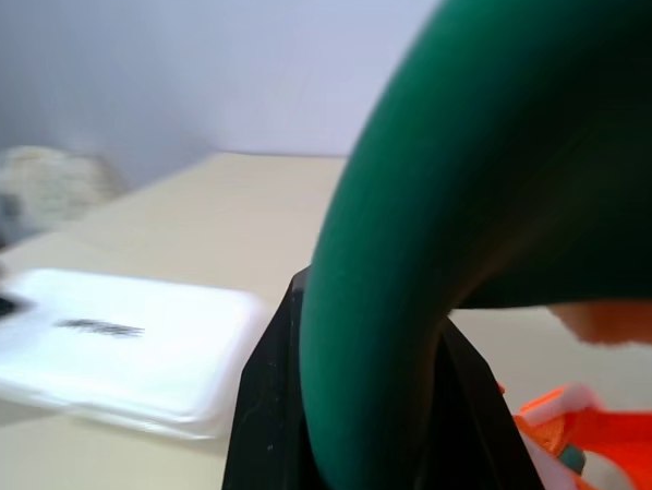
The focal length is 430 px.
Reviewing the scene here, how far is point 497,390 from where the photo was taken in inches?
2.72

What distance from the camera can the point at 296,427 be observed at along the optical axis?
0.057 metres

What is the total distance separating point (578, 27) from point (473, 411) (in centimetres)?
5.0

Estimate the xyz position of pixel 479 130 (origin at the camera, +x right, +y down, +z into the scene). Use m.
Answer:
(0.017, -0.013, 0.047)

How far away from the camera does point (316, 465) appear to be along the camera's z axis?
57 mm

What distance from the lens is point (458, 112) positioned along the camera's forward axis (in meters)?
0.047

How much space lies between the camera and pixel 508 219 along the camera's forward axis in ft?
0.185

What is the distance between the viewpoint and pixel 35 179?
36.41 inches

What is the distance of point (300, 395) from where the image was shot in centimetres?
6.0

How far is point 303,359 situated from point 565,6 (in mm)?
51

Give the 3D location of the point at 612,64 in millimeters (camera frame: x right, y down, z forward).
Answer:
(32, -20, 49)

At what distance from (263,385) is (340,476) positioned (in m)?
0.016

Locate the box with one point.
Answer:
(111,336)

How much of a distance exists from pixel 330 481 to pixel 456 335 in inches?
1.33

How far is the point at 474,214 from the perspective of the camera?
0.051 m
